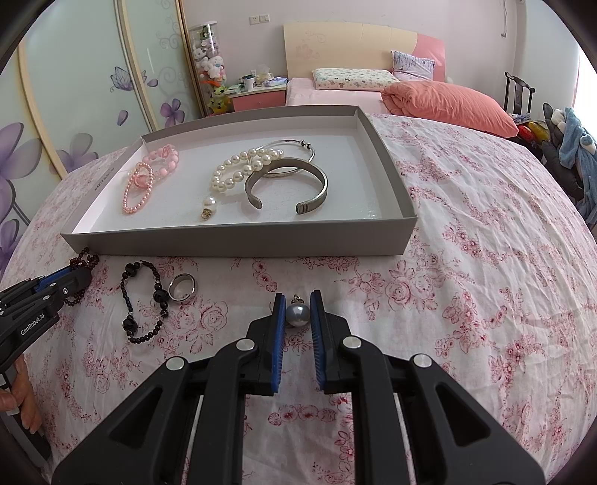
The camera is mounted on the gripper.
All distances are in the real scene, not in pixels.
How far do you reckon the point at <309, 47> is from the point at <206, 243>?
80.9 inches
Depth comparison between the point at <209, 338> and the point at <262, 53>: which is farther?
The point at <262, 53>
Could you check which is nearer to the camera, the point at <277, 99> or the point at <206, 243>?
The point at <206, 243>
